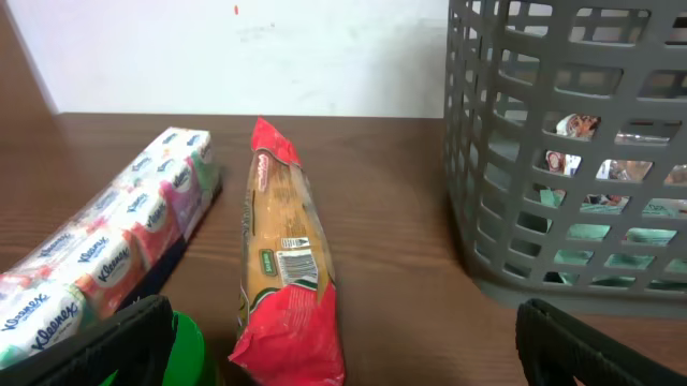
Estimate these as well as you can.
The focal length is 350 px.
Question: how far till the fingertips are even with the tissue pack at x=107, y=252
Answer: 12.6 cm

Question: Horizontal alignment with the pasta packet at x=286, y=267 requires moving which way, left or right?
Answer: left

Question: Still short of the pasta packet at x=286, y=267 after the jaws advance 5.9 cm straight ahead?
Answer: yes

Question: Does the tissue pack at x=107, y=252 lie left or right of the jaws?
Answer: left

